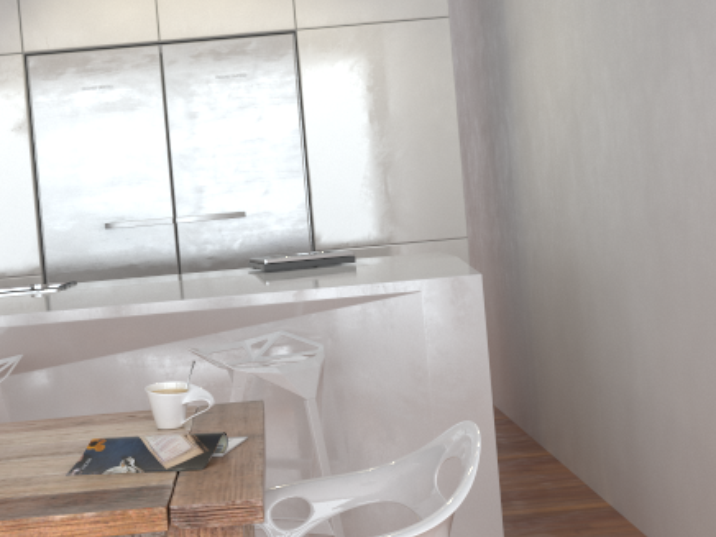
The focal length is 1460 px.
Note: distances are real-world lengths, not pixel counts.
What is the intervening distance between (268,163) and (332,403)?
205 cm

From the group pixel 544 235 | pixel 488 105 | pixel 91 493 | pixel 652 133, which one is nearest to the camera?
pixel 91 493

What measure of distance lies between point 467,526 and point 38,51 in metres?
2.89

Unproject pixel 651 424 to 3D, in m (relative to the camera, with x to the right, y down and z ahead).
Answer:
(0.87, 0.46, 4.39)

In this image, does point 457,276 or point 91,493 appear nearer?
point 91,493

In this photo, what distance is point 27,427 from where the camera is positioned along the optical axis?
2.75m

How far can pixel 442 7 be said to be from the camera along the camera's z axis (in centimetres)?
601

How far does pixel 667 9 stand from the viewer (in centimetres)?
382

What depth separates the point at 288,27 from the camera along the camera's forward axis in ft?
19.6

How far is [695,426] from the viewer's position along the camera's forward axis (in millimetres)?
3926

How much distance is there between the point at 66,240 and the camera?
19.5 ft

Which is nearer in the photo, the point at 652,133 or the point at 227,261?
the point at 652,133

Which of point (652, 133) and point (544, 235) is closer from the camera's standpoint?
point (652, 133)

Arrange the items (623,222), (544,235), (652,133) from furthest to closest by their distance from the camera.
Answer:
(544,235), (623,222), (652,133)

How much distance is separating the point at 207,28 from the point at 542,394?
6.73 feet

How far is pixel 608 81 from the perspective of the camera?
4512 millimetres

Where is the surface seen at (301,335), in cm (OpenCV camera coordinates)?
(-16, 19, 413)

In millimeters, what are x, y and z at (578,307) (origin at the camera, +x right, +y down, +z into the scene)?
(783, 139, 5245)

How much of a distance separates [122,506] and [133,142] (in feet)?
13.6

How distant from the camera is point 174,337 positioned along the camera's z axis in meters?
4.13

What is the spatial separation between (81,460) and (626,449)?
2797mm

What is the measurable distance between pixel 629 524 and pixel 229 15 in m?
2.62

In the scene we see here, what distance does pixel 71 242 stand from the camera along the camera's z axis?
596 cm
